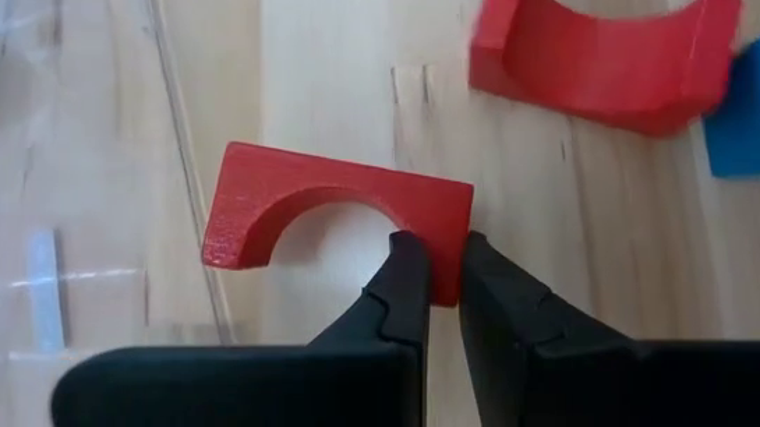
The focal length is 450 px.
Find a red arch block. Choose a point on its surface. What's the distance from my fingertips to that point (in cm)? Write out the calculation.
Where the fingertips would meet: pixel (439, 259), depth ≈ 11.0 cm
Red arch block: pixel (631, 73), depth ≈ 11.4 cm
Forward = object depth - fingertip depth = 11.4 - 11.0 = 0.4 cm
Right of the fingertips ≈ 4.9 cm
Down from the fingertips ≈ -4.6 cm
Total distance = √(forward² + right² + down²) = √(0.4² + 4.9² + (-4.6)²) = 6.7 cm
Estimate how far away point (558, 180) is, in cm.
12.9
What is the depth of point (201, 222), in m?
0.139
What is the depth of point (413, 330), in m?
0.062
